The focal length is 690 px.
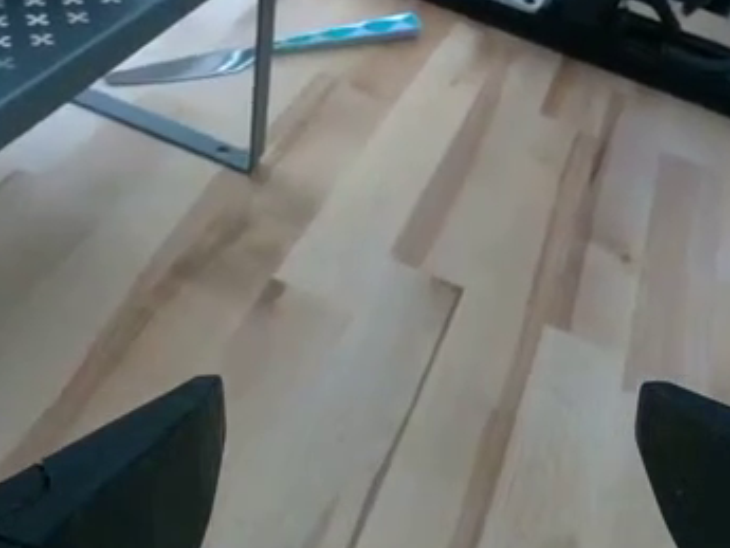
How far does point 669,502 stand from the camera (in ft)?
0.318

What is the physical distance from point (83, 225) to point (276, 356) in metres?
0.118

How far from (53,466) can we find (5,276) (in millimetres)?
265

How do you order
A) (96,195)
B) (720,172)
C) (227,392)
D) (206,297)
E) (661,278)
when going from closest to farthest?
(227,392) < (206,297) < (96,195) < (661,278) < (720,172)

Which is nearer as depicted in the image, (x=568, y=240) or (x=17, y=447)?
(x=17, y=447)

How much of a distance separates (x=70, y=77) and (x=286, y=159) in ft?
0.649

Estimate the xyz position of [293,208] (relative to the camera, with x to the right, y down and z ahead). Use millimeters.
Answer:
(-38, -35, 367)

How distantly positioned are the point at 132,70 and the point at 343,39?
0.480ft

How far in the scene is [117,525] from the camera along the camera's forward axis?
7.1cm

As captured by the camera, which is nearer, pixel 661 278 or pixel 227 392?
pixel 227 392

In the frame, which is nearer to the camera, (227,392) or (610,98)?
(227,392)

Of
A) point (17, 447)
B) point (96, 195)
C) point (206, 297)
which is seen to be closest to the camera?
point (17, 447)

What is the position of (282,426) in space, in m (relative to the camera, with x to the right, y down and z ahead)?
(-0.034, 0.063, 0.281)

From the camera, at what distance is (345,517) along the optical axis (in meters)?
0.261

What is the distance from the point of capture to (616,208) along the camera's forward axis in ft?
1.370

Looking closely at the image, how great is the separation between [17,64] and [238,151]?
198mm

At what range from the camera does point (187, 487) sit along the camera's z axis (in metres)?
0.089

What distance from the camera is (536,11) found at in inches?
20.83

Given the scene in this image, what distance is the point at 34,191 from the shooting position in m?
0.343

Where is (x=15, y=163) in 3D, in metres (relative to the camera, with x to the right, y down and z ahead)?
(-0.179, -0.056, 0.352)

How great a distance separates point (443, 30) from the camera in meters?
0.521

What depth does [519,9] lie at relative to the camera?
0.530 meters

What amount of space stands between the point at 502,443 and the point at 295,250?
5.43 inches
